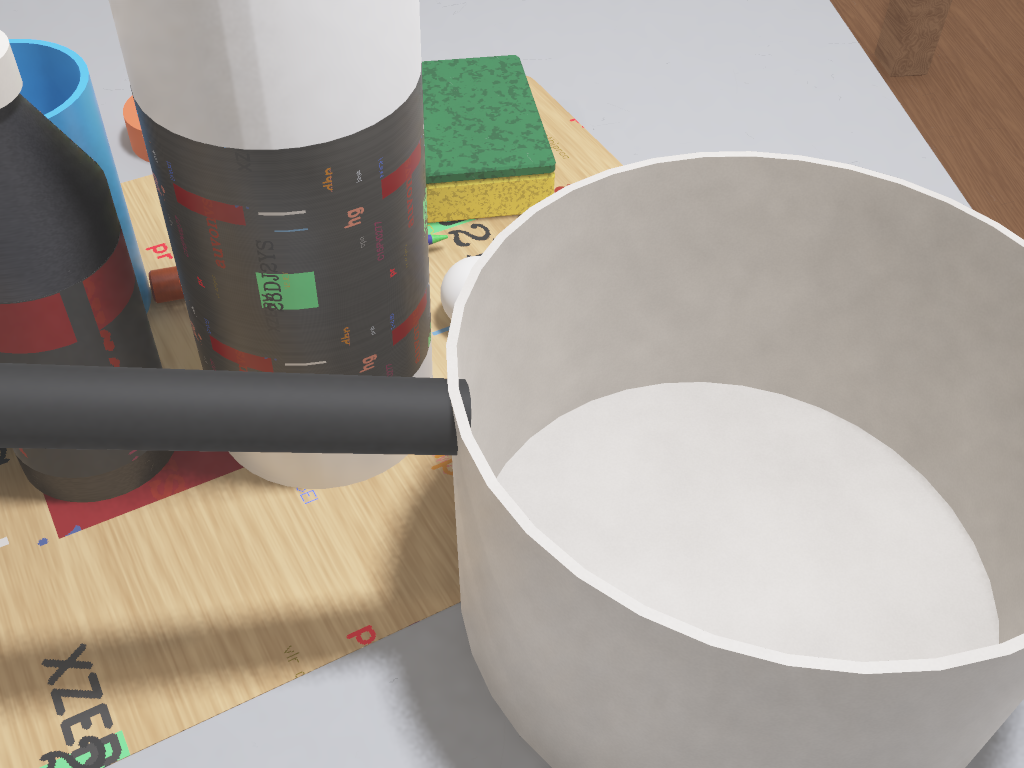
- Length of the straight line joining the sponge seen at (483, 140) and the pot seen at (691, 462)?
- about 197 mm
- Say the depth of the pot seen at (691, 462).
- about 432 mm
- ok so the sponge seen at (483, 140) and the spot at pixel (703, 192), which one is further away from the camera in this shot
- the sponge seen at (483, 140)
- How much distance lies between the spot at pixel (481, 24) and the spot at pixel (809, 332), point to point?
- about 334 mm
